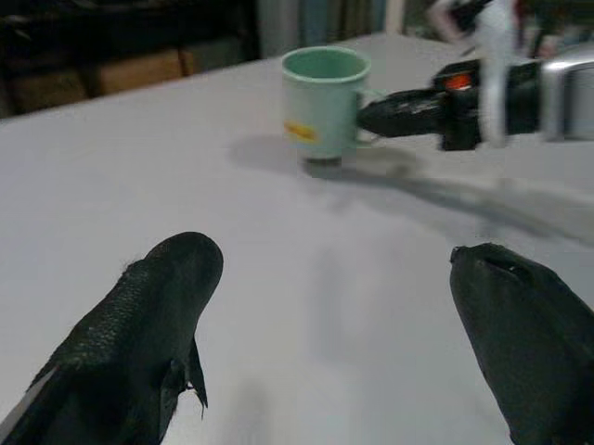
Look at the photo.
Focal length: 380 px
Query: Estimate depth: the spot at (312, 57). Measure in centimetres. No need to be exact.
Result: 35 cm or so.
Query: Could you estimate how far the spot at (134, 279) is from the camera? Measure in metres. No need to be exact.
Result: I'd say 0.07 m.
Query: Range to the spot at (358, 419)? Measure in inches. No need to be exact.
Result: Roughly 8 in.
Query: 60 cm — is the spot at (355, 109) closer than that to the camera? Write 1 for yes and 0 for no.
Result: 1
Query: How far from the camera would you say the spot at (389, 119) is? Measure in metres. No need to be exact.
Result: 0.29 m from the camera.
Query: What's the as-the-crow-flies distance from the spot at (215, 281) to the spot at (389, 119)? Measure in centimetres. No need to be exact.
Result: roughly 23 cm
